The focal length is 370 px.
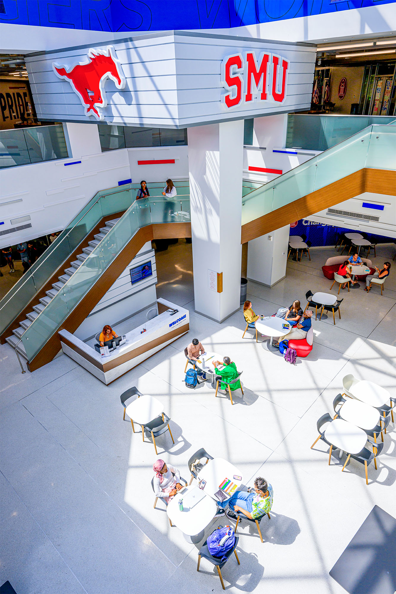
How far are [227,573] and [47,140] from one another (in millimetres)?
10086

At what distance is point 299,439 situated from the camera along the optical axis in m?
6.66

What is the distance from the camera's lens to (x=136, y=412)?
659cm

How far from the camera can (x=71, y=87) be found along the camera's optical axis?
28.2 feet

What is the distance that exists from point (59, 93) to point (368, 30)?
7.16 meters

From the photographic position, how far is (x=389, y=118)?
27.1 feet

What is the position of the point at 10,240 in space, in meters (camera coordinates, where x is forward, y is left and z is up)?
(9.20, 4.72, 1.41)

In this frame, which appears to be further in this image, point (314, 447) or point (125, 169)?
point (125, 169)

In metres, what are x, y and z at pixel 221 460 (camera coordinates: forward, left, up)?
(5.69, -0.37, -2.54)

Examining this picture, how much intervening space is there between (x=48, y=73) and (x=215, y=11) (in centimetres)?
464

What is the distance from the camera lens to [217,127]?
777 cm

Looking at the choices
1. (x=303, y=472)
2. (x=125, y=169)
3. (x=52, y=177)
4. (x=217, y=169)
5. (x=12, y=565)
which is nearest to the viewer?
(x=12, y=565)

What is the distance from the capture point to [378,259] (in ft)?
45.8

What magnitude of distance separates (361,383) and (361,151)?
184 inches

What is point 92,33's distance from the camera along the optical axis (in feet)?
31.9

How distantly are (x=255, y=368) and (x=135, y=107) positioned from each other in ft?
20.2

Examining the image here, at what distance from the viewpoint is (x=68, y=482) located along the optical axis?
6.08 metres

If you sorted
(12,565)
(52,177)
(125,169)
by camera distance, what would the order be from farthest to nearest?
(125,169) > (52,177) > (12,565)

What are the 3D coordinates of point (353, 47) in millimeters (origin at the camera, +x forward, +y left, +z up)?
(9578, -4078, 6522)

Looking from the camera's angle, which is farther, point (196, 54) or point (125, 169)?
point (125, 169)

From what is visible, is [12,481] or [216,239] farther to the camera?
[216,239]

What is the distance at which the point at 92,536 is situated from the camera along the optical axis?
5.31 meters

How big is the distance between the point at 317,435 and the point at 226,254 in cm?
478
